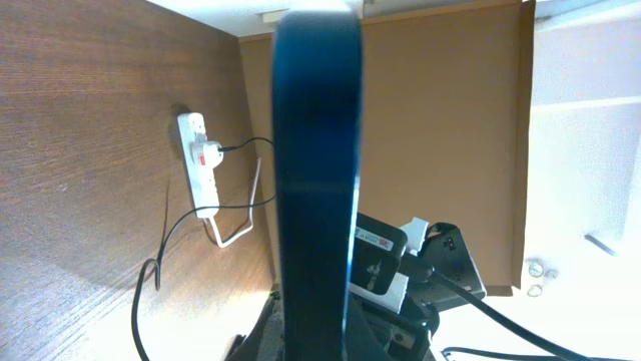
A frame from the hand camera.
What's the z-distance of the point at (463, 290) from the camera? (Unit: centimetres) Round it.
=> 23 centimetres
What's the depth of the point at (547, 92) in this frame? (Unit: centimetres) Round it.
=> 178 centimetres
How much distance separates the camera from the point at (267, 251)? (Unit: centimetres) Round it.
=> 107 centimetres
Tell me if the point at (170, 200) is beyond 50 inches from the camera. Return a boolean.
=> False
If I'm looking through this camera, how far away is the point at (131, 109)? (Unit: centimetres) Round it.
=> 49 centimetres
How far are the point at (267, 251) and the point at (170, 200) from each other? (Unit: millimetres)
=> 553 millimetres
